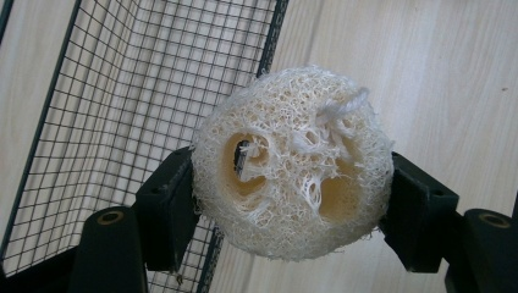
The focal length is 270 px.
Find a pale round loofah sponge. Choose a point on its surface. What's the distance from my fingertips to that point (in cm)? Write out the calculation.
Where the fingertips would meet: at (281, 164), depth ≈ 11.4 cm
Pale round loofah sponge: at (301, 204), depth ≈ 7.9 cm
Ahead = object depth - fingertip depth = 7.9 - 11.4 = -3.5 cm
Right of the fingertips ≈ 0.3 cm
Down from the fingertips ≈ 1.0 cm
Distance = √(ahead² + right² + down²) = √((-3.5)² + 0.3² + 1.0²) = 3.7 cm
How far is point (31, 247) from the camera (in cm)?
26.4
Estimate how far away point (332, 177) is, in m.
0.082
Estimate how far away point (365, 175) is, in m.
0.079
